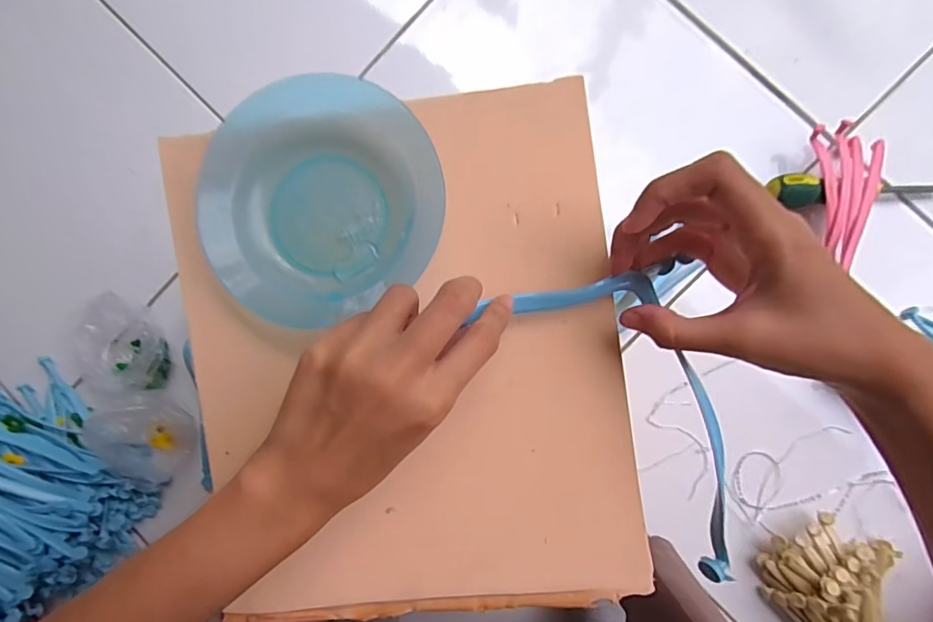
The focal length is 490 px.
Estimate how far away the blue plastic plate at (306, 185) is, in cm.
26.9
